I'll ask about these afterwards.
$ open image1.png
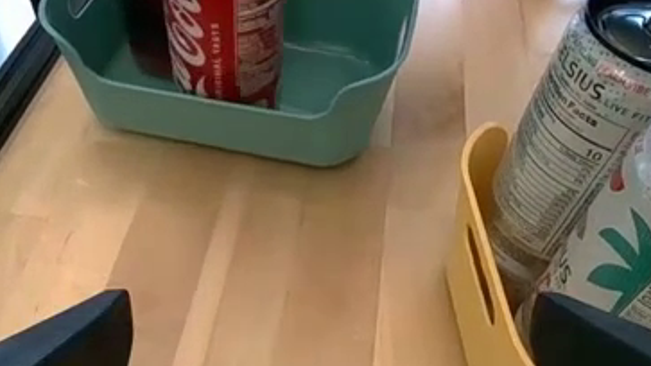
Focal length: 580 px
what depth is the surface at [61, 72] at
396mm
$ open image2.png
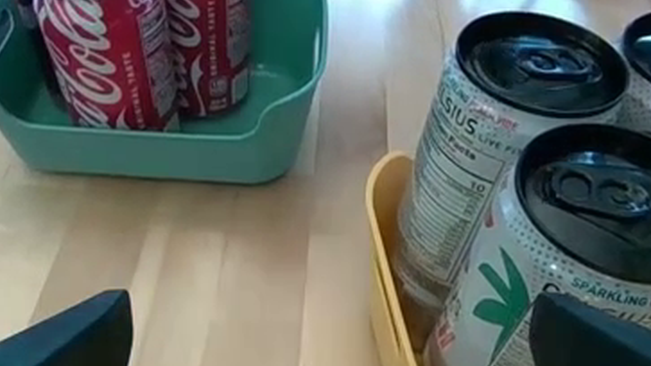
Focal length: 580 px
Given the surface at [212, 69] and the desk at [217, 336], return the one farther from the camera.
the surface at [212, 69]
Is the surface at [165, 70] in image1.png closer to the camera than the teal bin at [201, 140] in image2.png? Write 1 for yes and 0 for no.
0
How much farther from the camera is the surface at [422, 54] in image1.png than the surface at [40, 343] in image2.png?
370mm
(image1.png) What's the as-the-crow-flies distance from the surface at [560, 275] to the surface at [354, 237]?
137mm
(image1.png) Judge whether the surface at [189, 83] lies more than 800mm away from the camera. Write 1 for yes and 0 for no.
0
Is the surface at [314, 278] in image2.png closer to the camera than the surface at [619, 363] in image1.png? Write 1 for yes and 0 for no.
0
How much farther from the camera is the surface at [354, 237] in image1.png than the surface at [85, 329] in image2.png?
249mm
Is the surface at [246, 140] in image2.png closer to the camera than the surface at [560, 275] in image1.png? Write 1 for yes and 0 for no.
0
